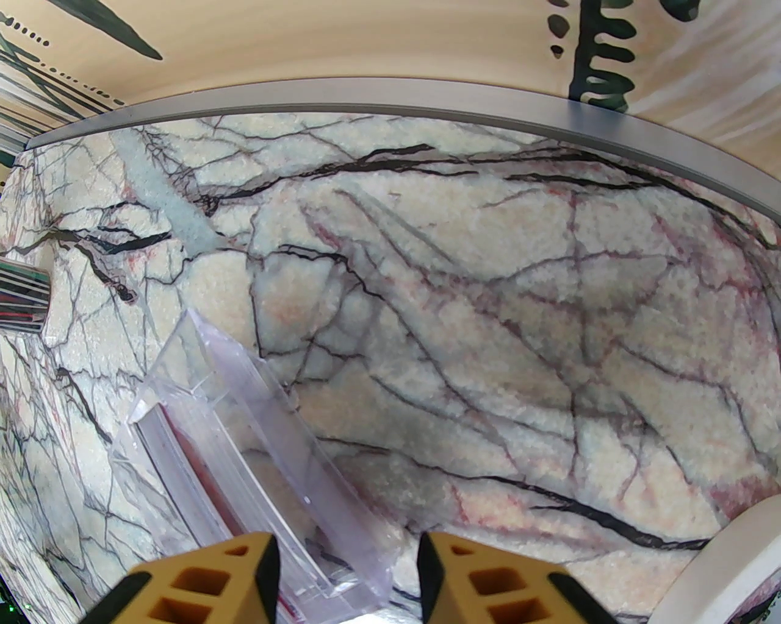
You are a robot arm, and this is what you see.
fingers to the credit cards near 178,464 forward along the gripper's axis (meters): 0.021
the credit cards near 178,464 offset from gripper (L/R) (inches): left 2.2
